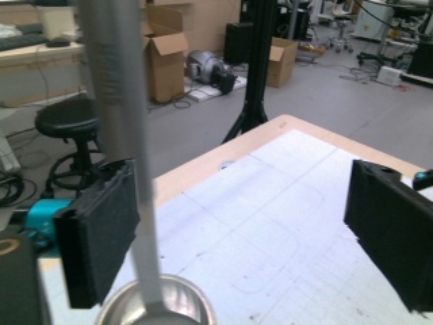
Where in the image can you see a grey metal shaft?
[124, 136]

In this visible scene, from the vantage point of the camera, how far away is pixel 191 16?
9.342 feet

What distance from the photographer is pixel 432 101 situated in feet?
8.748

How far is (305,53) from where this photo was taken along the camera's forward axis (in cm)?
362.8

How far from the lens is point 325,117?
7.478ft

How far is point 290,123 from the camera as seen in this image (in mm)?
851

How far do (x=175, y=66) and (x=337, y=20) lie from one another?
3177mm

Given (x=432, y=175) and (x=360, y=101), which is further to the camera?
(x=360, y=101)

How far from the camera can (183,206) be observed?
0.533 meters

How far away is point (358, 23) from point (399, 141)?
9.962 ft

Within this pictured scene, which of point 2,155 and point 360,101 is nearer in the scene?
point 2,155

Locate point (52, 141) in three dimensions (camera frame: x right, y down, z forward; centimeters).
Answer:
(-104.0, -13.3, 184.1)

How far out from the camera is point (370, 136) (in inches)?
80.96

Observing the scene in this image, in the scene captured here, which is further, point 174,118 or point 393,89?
point 393,89

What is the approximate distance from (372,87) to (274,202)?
2.829 metres

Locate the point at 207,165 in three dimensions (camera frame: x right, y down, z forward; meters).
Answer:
(-0.019, 0.007, 0.642)

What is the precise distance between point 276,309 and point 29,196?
4.759 feet

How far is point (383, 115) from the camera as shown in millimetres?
2343
